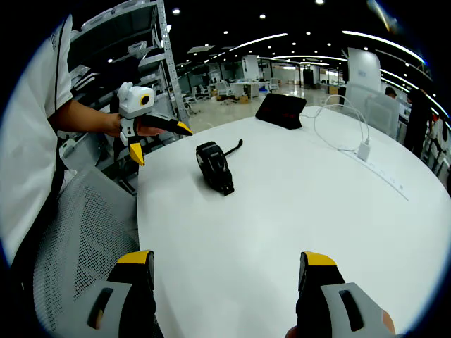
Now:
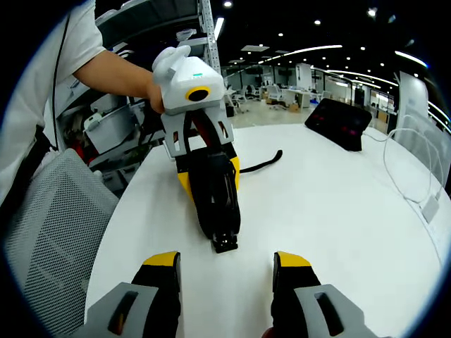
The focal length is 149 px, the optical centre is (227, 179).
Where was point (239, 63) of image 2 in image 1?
[186, 65]
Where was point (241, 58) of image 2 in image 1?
[187, 60]
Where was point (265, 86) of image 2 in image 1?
[213, 83]
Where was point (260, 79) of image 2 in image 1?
[207, 78]
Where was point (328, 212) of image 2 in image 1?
[279, 167]
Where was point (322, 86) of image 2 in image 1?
[269, 73]
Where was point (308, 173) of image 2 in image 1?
[262, 150]
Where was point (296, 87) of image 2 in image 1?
[244, 79]
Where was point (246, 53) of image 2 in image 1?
[192, 54]
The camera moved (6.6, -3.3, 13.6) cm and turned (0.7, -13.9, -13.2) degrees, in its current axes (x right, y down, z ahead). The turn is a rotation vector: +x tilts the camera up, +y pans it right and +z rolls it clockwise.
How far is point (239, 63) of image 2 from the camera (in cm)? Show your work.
In image 1: (186, 65)
Lens distortion: too large to triangulate
Depth by eye ≈ 437.1 cm
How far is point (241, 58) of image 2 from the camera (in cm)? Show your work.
In image 1: (187, 60)
Lens distortion: too large to triangulate
Depth by eye ≈ 426.3 cm
